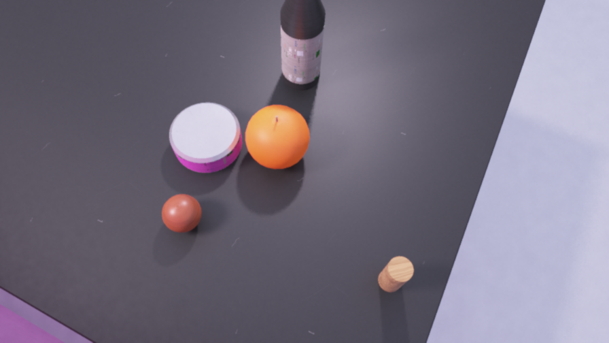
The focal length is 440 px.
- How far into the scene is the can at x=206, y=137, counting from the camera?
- 52.4 cm.
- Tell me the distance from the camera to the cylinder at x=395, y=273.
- 43.9 cm.
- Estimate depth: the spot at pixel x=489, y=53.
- 63.8 cm.
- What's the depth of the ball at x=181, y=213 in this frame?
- 47.5 cm.
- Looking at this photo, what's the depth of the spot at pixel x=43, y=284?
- 47.9 cm.
